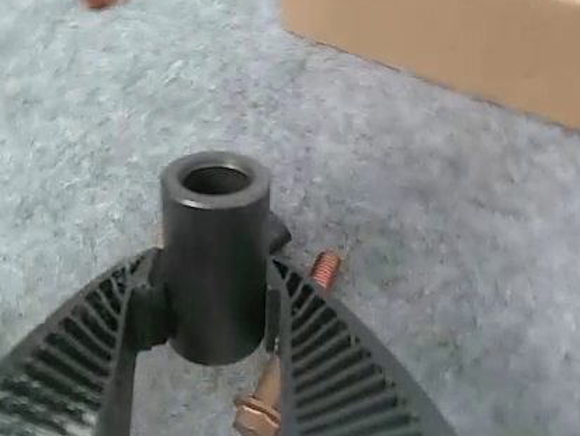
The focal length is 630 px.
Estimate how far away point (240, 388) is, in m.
0.232
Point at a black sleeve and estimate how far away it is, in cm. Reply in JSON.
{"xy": [215, 229], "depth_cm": 11.3}
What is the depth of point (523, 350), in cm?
23.0
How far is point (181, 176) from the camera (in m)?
0.121
